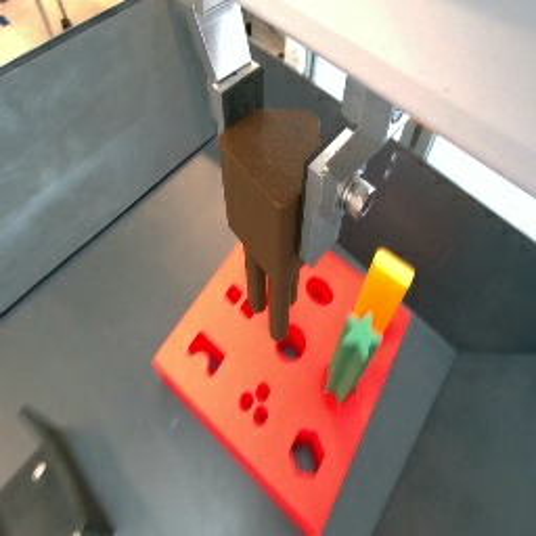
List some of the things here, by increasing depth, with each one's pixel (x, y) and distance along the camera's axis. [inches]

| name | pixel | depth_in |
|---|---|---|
| green star block | [359, 340] | 11.4 |
| yellow block | [388, 279] | 12.9 |
| black metal bracket | [49, 495] | 14.2 |
| red shape sorting board | [264, 400] | 15.4 |

